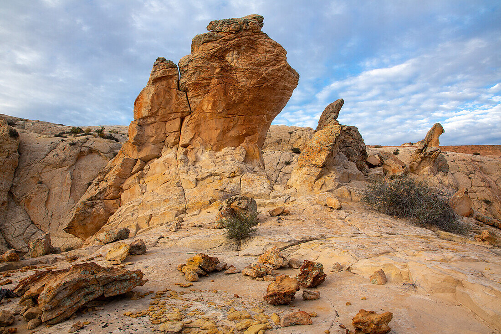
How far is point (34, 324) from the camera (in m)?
2.855
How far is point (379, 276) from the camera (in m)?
4.055
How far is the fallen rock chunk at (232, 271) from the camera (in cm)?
478.5
